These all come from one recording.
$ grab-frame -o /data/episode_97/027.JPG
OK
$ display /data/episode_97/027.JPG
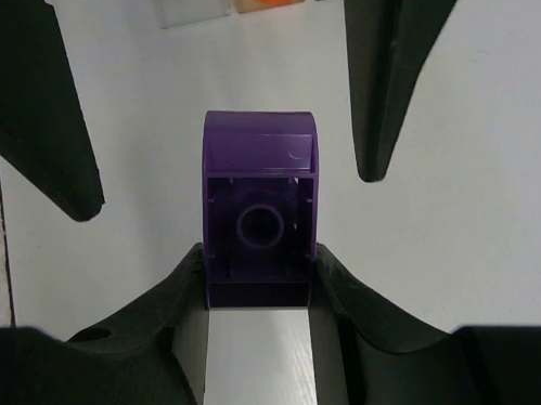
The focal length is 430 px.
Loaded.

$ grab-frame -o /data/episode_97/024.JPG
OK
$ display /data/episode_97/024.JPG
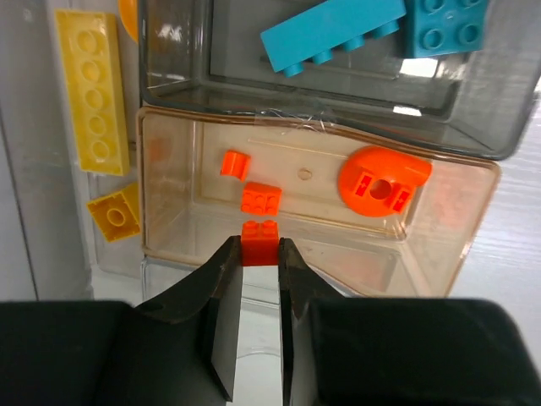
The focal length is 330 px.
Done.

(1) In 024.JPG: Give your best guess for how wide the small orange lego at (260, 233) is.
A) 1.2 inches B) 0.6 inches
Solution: B)
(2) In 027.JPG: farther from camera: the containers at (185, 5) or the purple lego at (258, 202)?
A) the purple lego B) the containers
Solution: B)
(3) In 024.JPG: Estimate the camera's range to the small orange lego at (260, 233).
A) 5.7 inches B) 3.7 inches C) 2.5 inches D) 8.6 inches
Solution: A)
